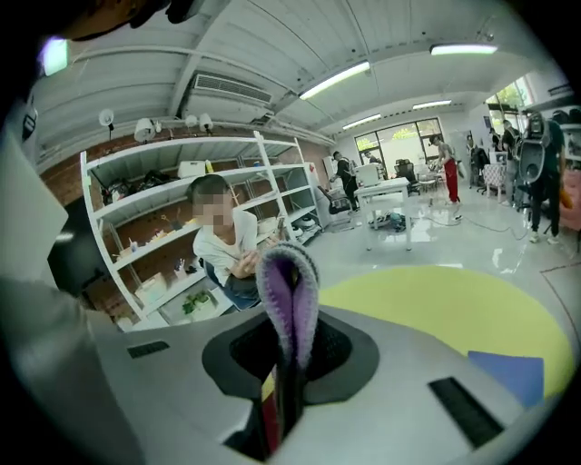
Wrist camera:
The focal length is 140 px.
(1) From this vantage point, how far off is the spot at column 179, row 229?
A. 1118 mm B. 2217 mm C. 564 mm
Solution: A
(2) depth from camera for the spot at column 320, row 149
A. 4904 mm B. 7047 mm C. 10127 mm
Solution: A
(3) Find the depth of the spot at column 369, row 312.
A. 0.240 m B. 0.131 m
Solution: A
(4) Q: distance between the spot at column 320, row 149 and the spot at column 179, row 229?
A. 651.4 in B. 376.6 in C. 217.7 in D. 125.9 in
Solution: C
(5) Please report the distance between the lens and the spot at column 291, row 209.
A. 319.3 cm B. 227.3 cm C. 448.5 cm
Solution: A
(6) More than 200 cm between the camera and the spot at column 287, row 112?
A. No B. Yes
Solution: B
